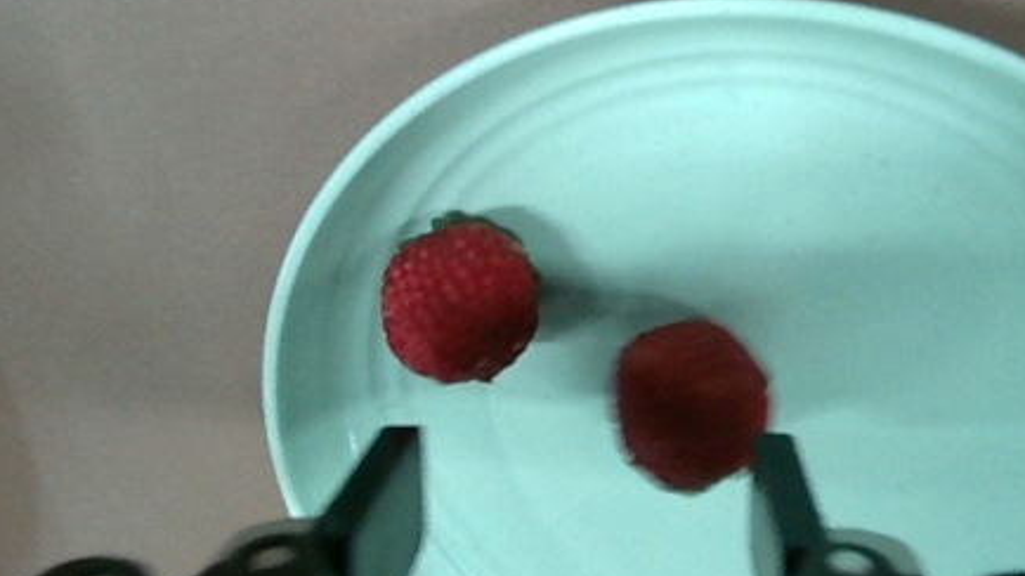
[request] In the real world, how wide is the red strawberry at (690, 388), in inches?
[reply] 1.2 inches
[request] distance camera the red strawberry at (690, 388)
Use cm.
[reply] 17.3 centimetres
